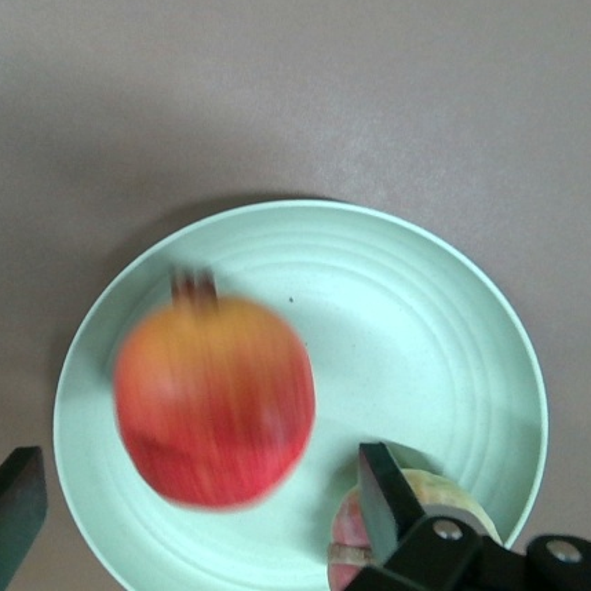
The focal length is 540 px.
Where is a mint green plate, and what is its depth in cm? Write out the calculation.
Location: (424, 363)
Opposite edges: (55, 455), (526, 338)
Apparent size = sqrt((526 - 55)**2 + (455 - 338)**2) = 485 px
Real size ~ 21.7 cm
Distance = focal length * real size / apparent size = 540 * 21.7 / 485 = 24.2 cm
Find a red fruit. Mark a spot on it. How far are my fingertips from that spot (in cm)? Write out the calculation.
Where the fingertips would meet: pixel (202, 456), depth ~ 16.4 cm
Red fruit: pixel (214, 383), depth ~ 17.1 cm
Ahead = object depth - fingertip depth = 17.1 - 16.4 = 0.7 cm
Right of the fingertips ~ 0.3 cm
Down from the fingertips ~ -2.1 cm
Total distance = sqrt(ahead**2 + right**2 + down**2) = sqrt(0.7**2 + 0.3**2 + (-2.1)**2) = 2.2 cm
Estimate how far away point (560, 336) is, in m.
0.25
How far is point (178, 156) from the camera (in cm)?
23.8
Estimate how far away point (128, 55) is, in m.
0.23
